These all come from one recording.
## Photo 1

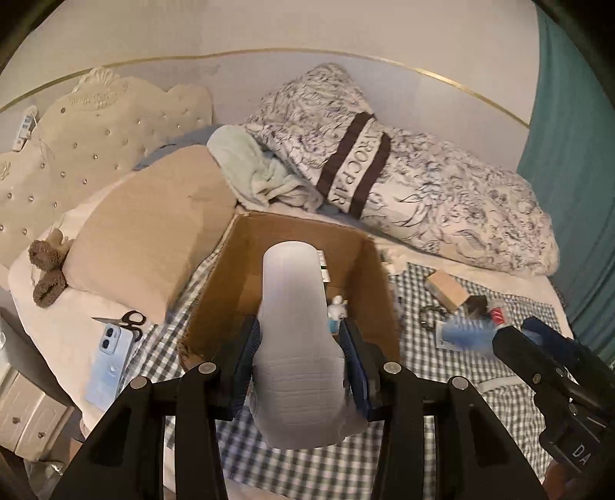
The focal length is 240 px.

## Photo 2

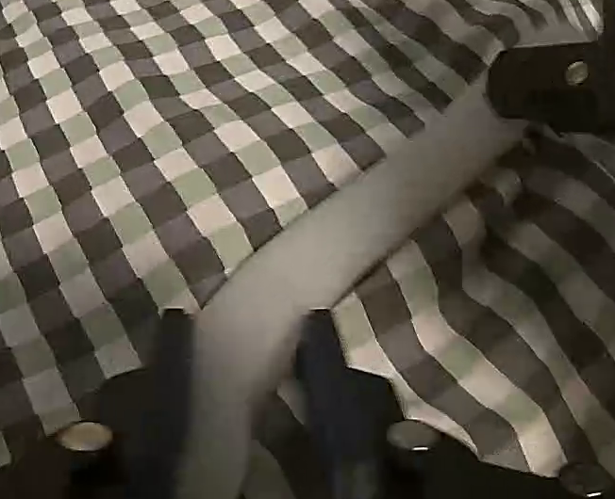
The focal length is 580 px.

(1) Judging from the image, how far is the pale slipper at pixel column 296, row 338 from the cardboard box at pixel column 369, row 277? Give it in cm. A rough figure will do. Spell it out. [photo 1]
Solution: thirty centimetres
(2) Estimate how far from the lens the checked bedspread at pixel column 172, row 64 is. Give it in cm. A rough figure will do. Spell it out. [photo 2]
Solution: seventeen centimetres
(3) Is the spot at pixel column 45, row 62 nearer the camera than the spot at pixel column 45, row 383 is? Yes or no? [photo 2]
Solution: no
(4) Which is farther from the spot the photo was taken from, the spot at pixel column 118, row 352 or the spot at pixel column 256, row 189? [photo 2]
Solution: the spot at pixel column 256, row 189
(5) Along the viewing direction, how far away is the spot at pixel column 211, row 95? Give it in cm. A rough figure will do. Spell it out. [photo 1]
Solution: one hundred twenty-four centimetres
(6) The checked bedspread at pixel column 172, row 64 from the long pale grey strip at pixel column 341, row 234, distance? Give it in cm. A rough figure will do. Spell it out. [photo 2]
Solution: eight centimetres
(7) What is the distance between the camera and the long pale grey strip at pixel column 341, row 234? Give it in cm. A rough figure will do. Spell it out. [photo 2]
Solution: fourteen centimetres
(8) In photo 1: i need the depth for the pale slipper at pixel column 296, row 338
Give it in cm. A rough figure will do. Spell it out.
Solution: nine centimetres
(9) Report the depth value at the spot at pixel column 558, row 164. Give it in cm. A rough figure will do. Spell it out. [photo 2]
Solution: sixteen centimetres
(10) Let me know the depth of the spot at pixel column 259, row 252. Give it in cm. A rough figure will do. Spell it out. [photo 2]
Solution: fourteen centimetres
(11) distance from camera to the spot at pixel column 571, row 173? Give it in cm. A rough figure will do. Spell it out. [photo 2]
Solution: sixteen centimetres
